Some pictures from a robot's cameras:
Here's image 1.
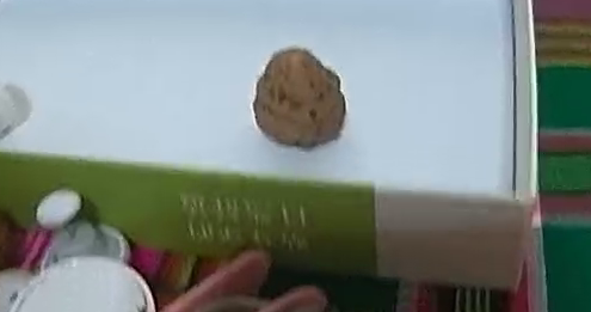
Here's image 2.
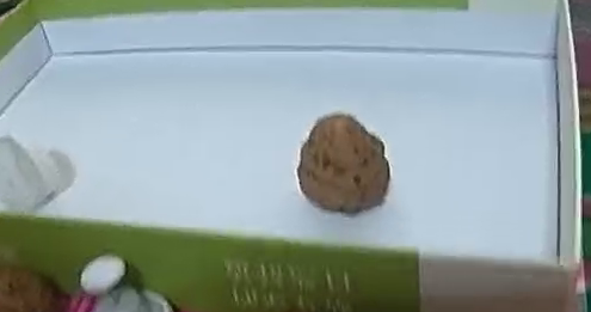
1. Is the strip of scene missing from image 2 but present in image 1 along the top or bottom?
Bottom.
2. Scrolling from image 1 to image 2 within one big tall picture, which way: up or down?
Up.
